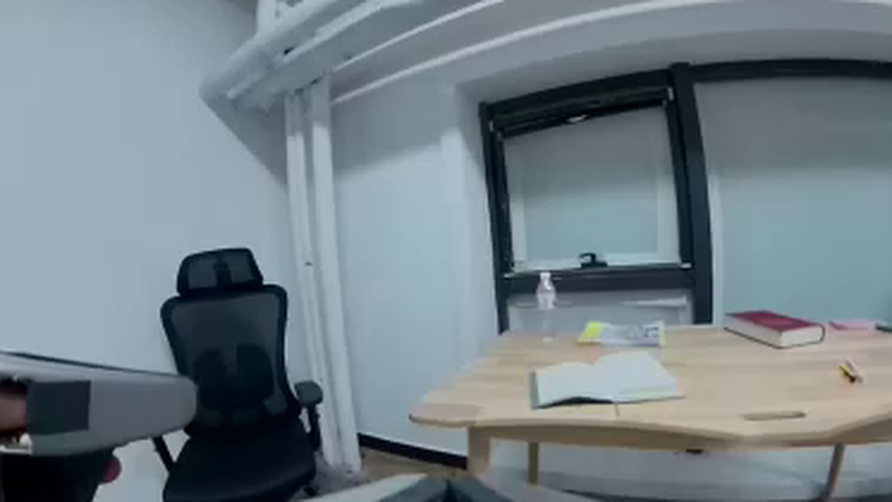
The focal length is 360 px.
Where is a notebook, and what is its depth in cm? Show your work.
Location: (620, 376)
Edge pixels: (532, 387), (668, 374)
Apparent size = √((668 − 532)² + (387 − 374)²) = 137 px
Actual size ≈ 29.5 cm
Distance from the camera = focal length × actual size / apparent size = 360 × 29.5 / 137 = 77.5 cm
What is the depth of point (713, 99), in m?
1.270
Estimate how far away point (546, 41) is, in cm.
125.2
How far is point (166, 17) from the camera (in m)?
1.219
